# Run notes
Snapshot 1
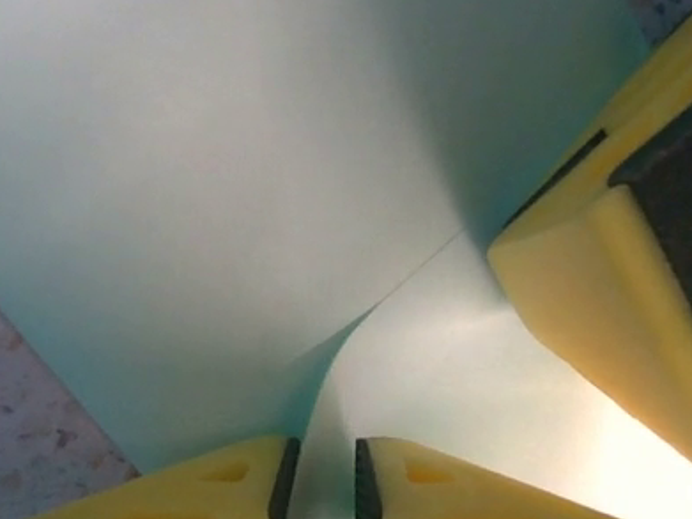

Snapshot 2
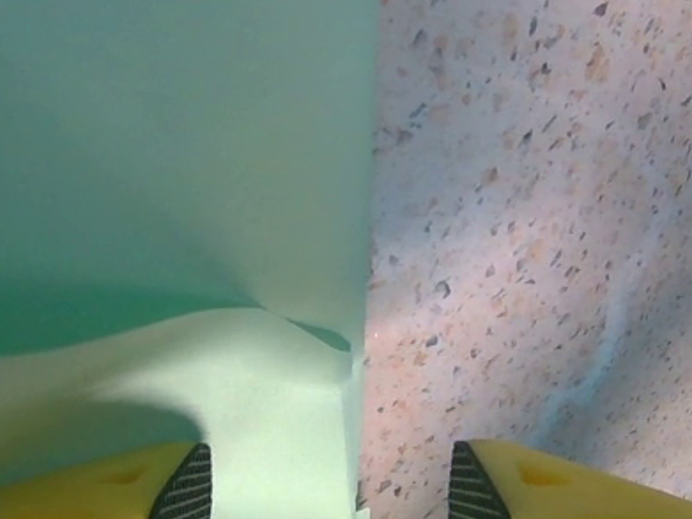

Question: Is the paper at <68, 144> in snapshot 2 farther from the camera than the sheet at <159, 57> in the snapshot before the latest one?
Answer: No

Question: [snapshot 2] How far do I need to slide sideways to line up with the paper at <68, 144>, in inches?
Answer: Left: 1 inch

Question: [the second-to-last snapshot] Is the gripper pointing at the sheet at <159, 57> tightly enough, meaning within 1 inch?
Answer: No

